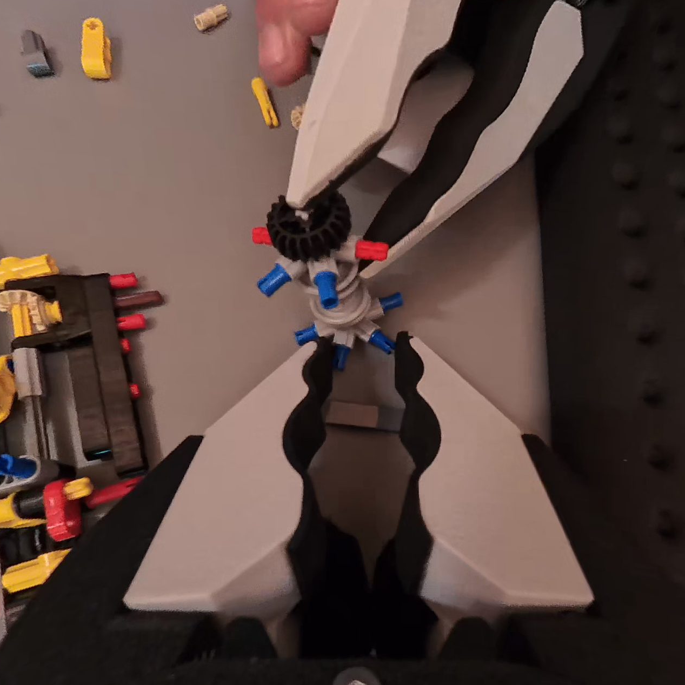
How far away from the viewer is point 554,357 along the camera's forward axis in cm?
15.8

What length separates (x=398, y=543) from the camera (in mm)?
85

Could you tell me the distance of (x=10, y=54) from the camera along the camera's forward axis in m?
0.20

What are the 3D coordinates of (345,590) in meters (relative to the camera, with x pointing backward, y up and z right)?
(-0.130, -0.079, 0.001)

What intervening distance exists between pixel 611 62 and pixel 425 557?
0.733 ft

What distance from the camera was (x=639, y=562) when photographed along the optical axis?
0.06 m

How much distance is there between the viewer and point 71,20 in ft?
0.68

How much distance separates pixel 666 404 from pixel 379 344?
3.87 inches

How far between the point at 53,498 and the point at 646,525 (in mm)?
169

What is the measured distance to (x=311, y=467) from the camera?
0.14m

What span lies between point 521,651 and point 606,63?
229mm

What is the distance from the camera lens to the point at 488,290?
0.17 m

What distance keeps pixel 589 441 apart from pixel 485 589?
0.326ft

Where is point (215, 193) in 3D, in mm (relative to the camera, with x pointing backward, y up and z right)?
(-181, 56, -48)

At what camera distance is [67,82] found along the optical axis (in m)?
0.20

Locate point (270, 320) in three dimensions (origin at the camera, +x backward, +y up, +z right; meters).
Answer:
(-0.163, 0.007, -0.026)

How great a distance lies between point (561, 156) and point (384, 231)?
0.352 feet

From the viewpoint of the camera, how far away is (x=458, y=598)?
62 millimetres
